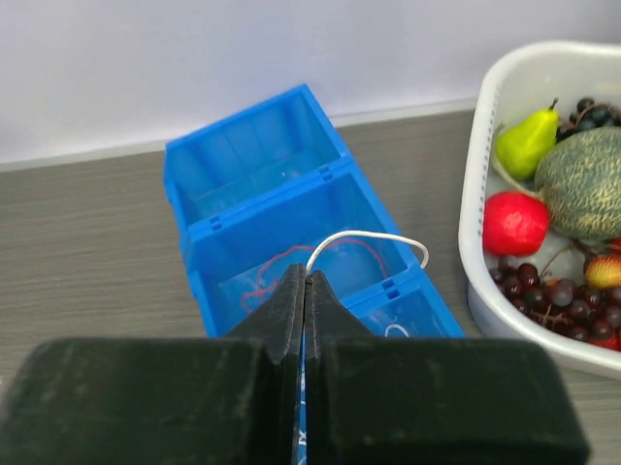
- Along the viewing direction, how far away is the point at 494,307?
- It's roughly 297 mm from the lens.
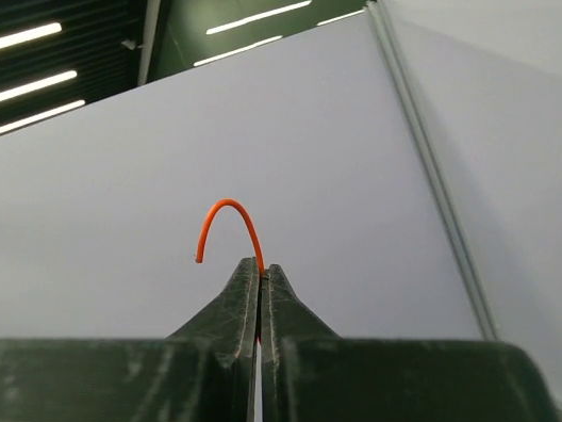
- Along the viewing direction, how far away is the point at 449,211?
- It's roughly 951 mm from the lens.
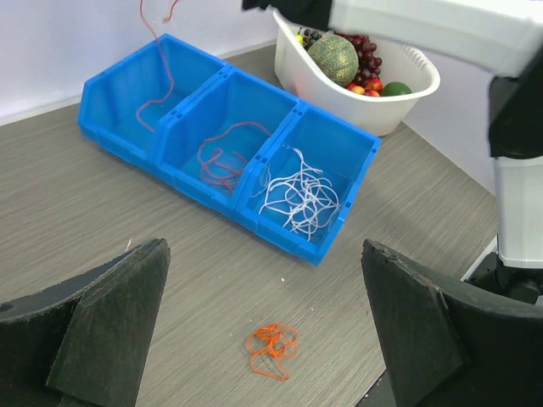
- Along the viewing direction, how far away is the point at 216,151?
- It's roughly 629 mm from the lens.
